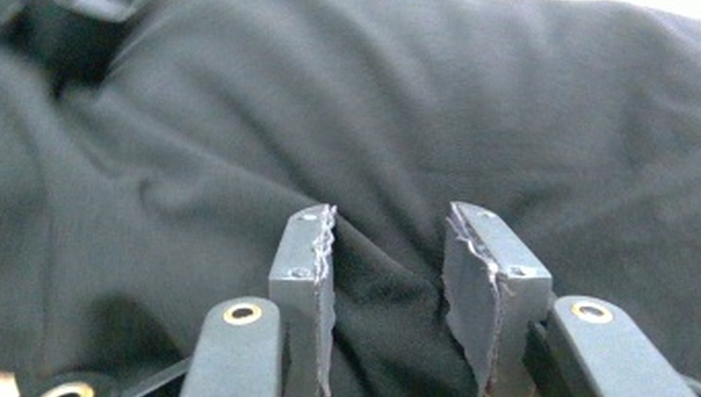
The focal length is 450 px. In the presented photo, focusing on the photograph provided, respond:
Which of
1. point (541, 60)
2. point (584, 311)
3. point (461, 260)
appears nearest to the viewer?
point (584, 311)

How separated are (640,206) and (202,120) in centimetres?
11.4

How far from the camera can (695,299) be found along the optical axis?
0.102 meters

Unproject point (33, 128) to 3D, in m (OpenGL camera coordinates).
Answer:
(-0.079, 0.017, -0.112)

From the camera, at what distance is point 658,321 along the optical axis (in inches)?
4.02

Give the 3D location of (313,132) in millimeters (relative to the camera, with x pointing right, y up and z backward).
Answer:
(-9, 16, -113)

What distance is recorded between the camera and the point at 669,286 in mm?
104

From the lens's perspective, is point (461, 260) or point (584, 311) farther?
point (461, 260)

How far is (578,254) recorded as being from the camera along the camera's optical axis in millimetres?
107

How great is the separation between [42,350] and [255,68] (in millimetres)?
84

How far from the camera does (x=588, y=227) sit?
4.32 inches

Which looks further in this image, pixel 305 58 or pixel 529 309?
pixel 305 58

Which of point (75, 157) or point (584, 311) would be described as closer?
point (584, 311)

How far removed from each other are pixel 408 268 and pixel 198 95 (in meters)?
0.071

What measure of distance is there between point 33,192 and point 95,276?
0.029m

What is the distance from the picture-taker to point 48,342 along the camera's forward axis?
9.6 cm

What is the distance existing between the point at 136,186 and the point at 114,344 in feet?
0.121

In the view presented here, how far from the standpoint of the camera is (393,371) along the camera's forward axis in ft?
0.312

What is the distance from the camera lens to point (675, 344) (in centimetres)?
10.0

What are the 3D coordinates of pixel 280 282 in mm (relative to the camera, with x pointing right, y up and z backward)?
(-11, -13, -70)

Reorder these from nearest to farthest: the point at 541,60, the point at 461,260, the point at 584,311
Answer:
the point at 584,311 < the point at 461,260 < the point at 541,60

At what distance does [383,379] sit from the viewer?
95mm

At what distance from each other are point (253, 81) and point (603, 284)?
0.330 ft
